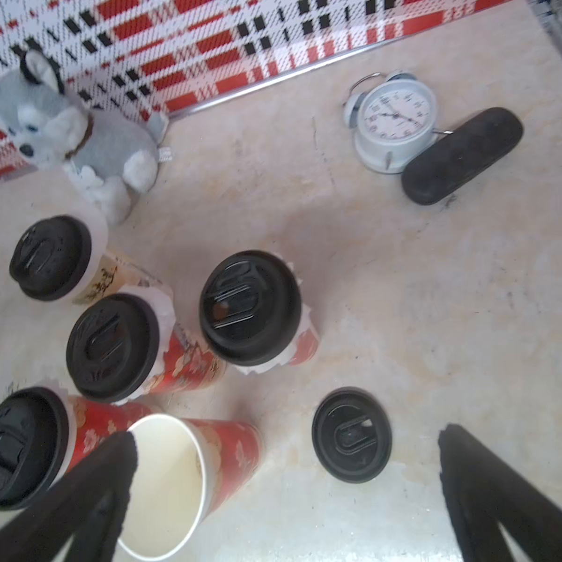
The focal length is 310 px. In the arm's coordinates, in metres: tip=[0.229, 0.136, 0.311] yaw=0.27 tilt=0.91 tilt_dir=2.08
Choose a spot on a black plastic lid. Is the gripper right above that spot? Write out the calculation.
Black plastic lid: pixel (20, 443)
Spot straight below the gripper: (361, 433)
Offset right in the image ≈ -0.268 m
Offset up in the image ≈ -0.008 m
Image right, in the arm's axes = (cos(yaw), sin(yaw)) = (cos(0.27), sin(0.27)) = (0.964, 0.267)
Image up, in the arm's axes = (-sin(yaw), cos(yaw)) = (-0.267, 0.964)
Move = offset right × image right + offset up × image up = -0.268 × (0.964, 0.267) + (-0.008) × (-0.267, 0.964) = (-0.256, -0.079) m
Target = tip + move = (0.229, 0.136) + (-0.256, -0.079) = (-0.027, 0.057) m
Length of the move = √((-0.256)² + (-0.079)²) = 0.268 m
Lined up (within 0.02 m)? 0.268 ≥ 0.02, so no
